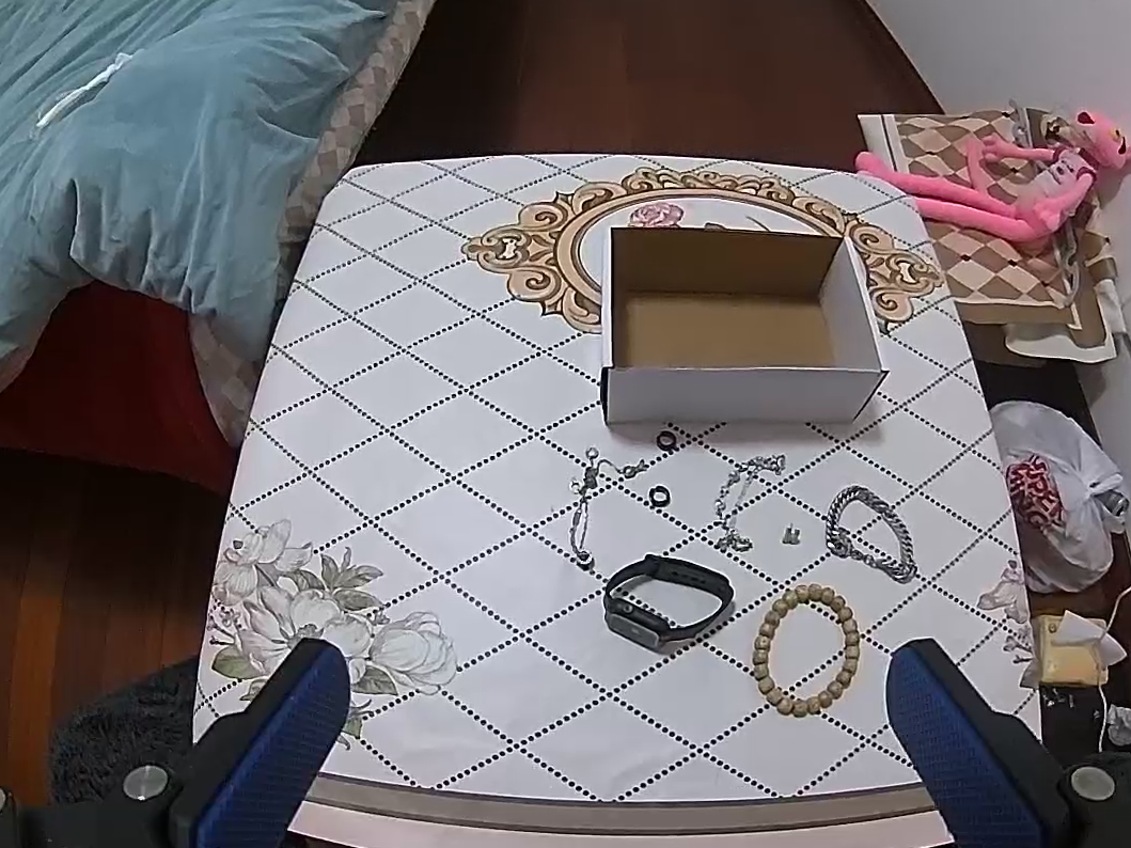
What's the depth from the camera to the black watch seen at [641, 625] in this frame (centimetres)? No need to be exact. approx. 38 centimetres
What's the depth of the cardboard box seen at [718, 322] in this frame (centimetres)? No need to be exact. approx. 48 centimetres
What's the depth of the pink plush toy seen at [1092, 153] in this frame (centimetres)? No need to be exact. approx. 72 centimetres
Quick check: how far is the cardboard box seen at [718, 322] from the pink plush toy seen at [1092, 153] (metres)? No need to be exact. approx. 0.77 metres
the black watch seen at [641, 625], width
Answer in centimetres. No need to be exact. approx. 7 centimetres
